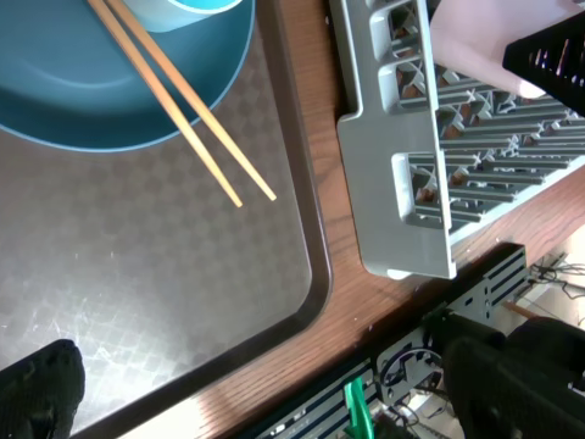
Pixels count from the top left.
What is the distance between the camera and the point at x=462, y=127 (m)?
0.456 meters

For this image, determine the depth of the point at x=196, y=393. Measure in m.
0.312 meters

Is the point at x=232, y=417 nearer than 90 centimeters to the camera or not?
yes

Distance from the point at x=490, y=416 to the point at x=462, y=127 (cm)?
42.5 centimeters

